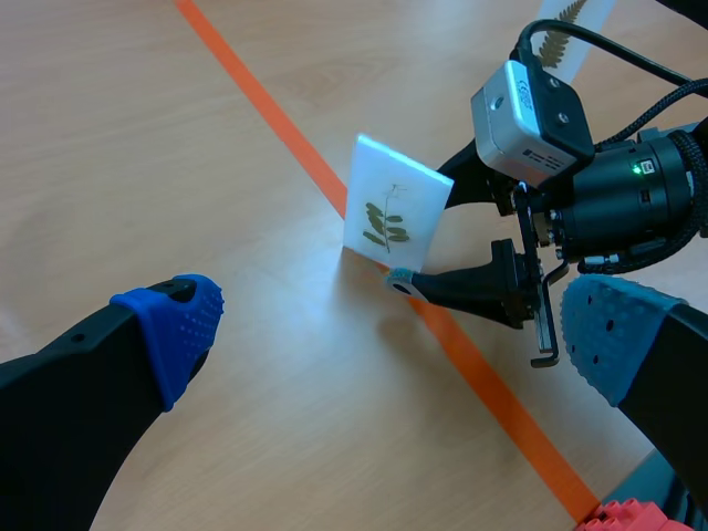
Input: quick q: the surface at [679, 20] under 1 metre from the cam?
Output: yep
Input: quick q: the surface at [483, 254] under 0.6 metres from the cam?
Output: yep
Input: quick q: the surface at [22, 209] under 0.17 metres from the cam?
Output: nope
